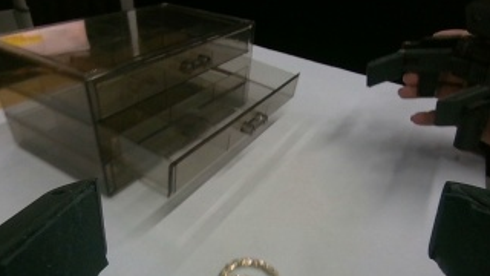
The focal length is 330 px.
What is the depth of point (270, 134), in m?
0.40
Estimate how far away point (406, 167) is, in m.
0.36
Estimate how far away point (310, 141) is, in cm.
38.9
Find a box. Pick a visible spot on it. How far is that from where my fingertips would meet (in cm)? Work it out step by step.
Where the fingertips would meet: pixel (264, 201), depth: about 11.4 cm
Box: pixel (137, 92), depth: about 26.6 cm
Forward = object depth - fingertip depth = 26.6 - 11.4 = 15.2 cm
Right of the fingertips: about -8.9 cm
Down from the fingertips: about -7.7 cm
Total distance = sqrt(forward^2 + right^2 + down^2) = sqrt(15.2^2 + (-8.9)^2 + (-7.7)^2) = 19.2 cm
